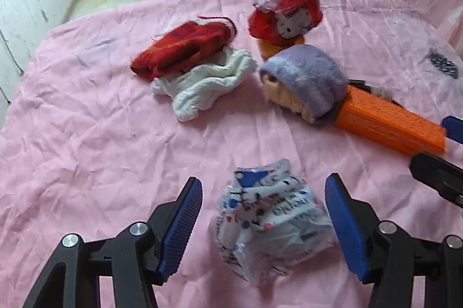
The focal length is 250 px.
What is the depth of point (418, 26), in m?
0.29
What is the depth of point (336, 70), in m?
0.16
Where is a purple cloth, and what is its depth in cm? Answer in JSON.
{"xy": [304, 84], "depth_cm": 15.2}
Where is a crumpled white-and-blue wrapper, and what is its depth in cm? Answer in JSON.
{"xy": [272, 223], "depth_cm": 10.9}
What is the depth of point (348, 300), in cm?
10.5
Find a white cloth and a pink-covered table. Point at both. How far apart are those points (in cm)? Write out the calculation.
White cloth: pixel (204, 88), depth ≈ 16.0 cm
Pink-covered table: pixel (100, 152), depth ≈ 14.4 cm
Offset in the image plane ≈ 8.7 cm
Depth offset = 16.0 - 14.4 = 1.6 cm
Straight-line distance = sqrt(offset in the image plane^2 + depth offset^2) = sqrt(8.7^2 + 1.6^2) = 8.8 cm
